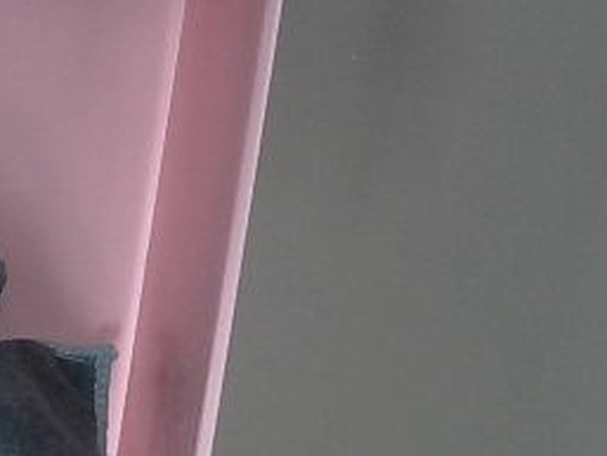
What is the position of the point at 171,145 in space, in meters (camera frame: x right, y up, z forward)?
(-0.044, 0.027, 0.359)

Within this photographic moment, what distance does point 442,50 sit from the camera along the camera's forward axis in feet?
1.300

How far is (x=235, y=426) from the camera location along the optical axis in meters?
0.380

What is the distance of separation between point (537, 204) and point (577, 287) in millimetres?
35

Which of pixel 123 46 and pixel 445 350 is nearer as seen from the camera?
pixel 123 46

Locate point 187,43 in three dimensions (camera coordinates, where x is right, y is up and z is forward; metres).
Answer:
(-0.038, 0.060, 0.359)

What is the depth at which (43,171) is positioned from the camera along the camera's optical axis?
0.358 m

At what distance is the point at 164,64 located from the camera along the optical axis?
14.57 inches

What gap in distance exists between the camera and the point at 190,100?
0.343 metres

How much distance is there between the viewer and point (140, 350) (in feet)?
1.178

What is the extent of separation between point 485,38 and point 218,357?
0.593 ft

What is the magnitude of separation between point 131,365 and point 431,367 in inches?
4.31

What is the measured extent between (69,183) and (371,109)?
4.30 inches

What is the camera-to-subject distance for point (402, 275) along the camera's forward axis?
0.395m

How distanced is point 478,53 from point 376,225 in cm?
7.2

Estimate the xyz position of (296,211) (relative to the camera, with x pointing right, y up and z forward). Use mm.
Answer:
(-3, 6, 383)

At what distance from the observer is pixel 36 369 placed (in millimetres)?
335

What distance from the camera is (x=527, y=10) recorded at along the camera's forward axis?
40.4 centimetres

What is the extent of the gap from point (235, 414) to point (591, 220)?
150mm

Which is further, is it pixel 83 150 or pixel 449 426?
pixel 449 426
